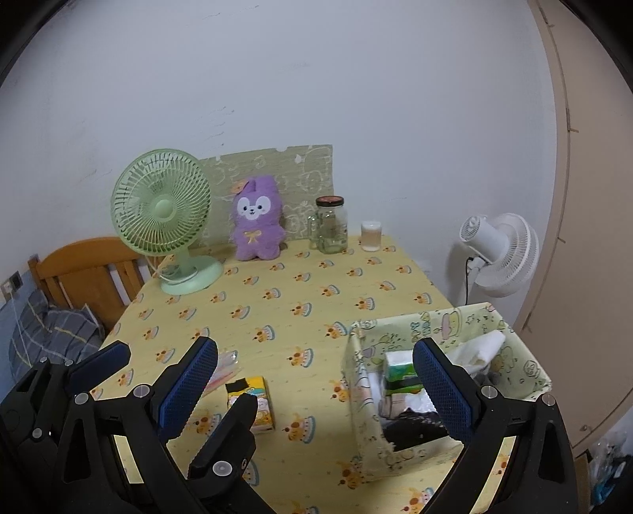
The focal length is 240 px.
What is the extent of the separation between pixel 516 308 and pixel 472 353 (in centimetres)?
121.9

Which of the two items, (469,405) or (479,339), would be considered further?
(479,339)

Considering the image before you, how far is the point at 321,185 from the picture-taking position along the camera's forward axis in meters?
0.66

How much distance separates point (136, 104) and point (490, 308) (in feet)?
3.14

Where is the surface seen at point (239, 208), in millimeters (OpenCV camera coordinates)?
(-192, -161, 594)

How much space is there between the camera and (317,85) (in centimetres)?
51.7

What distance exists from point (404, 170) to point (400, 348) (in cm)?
57.4

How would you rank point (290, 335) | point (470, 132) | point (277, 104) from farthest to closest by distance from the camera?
point (470, 132)
point (277, 104)
point (290, 335)

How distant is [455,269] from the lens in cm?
83.9

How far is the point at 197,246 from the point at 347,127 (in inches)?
22.44

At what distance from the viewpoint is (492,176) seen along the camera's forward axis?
0.67m

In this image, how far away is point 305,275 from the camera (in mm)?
543

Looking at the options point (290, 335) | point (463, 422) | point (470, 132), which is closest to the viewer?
point (463, 422)

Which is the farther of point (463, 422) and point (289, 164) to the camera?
point (289, 164)

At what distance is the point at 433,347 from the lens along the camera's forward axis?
0.317ft

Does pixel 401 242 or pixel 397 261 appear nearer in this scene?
pixel 397 261

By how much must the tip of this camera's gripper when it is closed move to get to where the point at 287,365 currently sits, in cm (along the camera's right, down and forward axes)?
(-4.0, 9.8, 19.7)

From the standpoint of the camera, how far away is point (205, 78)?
18.18 inches

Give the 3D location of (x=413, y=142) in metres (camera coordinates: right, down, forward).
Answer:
(0.293, -0.382, 0.610)

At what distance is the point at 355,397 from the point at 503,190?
0.95 meters

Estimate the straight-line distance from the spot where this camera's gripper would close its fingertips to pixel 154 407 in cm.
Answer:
9.0

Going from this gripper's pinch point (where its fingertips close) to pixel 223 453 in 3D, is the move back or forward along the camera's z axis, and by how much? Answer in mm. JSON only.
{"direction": "back", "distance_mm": 61}

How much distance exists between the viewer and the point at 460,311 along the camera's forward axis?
255mm

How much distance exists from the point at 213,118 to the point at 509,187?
105.4 cm

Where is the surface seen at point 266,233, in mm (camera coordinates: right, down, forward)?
(-121, -92, 596)

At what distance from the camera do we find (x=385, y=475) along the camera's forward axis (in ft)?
0.42

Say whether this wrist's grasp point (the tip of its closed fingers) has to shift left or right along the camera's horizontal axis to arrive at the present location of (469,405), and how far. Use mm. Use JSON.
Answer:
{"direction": "right", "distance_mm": 51}
